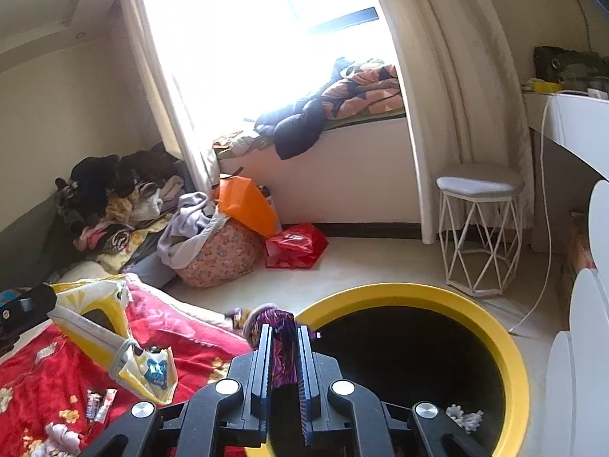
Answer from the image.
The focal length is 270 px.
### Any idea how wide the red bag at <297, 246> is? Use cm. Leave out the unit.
36.0

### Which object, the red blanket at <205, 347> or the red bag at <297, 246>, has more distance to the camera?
red bag

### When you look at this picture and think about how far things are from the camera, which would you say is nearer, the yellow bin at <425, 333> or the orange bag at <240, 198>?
yellow bin

